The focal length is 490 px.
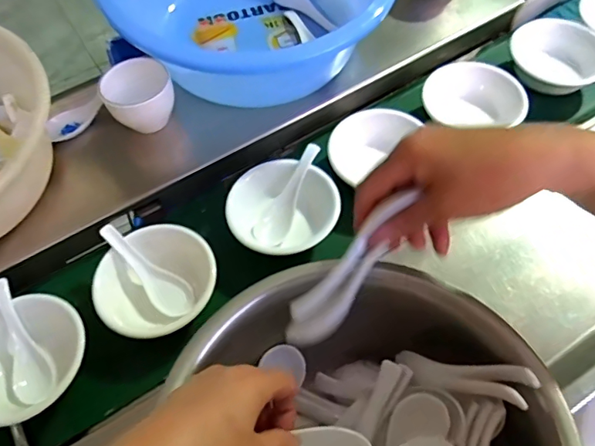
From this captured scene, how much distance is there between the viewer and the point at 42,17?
219.4 centimetres

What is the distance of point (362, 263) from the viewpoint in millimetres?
336

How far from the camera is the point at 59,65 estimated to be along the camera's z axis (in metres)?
2.110

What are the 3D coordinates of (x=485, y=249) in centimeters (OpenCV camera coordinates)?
(17.8, 2.5, 46.7)

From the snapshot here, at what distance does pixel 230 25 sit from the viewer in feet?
2.062

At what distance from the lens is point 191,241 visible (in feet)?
1.592

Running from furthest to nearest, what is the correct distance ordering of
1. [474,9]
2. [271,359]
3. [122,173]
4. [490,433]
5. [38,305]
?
[474,9], [122,173], [38,305], [271,359], [490,433]

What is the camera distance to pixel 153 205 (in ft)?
1.767

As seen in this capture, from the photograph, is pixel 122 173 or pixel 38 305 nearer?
pixel 38 305

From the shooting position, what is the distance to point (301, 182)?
516 millimetres

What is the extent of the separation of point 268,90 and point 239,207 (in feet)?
0.568

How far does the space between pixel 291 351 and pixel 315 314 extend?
0.183ft

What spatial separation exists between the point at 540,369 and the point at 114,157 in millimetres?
502

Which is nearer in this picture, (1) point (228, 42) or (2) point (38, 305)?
(2) point (38, 305)

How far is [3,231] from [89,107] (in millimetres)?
182

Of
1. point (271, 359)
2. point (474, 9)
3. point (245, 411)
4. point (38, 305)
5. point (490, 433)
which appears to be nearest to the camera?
point (245, 411)

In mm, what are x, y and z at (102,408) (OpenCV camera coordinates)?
(-184, 175, 459)

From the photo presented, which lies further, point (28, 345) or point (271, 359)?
point (28, 345)

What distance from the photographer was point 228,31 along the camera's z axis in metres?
0.624

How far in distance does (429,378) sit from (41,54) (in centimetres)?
230.7

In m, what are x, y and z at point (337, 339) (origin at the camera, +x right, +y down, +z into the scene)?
(0.033, 0.097, 0.407)

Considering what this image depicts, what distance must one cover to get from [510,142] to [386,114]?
298 mm

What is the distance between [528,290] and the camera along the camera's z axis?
1.459 ft
